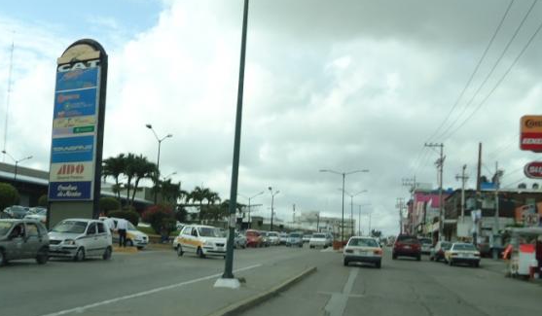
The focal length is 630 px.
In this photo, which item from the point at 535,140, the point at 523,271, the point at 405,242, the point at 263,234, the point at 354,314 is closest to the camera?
the point at 354,314

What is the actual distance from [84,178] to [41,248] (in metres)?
8.90

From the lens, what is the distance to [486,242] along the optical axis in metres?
60.7

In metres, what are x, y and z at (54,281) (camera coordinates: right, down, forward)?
(-5.62, 3.20, 16.21)

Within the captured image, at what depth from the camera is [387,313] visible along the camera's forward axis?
43.0 feet

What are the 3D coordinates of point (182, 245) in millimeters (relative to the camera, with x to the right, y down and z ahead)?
(-4736, 4684, 33512)

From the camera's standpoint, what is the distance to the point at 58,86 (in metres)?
32.0

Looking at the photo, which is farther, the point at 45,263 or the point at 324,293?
the point at 45,263

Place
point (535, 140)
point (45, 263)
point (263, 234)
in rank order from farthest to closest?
1. point (263, 234)
2. point (535, 140)
3. point (45, 263)

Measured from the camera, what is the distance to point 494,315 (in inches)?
540

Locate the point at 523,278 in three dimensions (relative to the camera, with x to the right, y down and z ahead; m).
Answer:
(11.52, 5.50, 28.59)

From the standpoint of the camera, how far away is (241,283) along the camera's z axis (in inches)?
649

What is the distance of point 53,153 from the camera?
3199 cm

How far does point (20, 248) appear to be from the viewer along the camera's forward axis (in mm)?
21040

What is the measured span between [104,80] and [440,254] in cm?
2680

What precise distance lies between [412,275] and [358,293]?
32.4 feet

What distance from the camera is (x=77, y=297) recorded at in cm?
1302

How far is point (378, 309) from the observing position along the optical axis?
44.9ft

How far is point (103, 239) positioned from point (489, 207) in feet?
209

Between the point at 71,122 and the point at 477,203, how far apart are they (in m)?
36.1

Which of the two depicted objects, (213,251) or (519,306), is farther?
(213,251)

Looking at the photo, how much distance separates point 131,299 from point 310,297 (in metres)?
5.14

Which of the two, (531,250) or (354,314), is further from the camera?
(531,250)
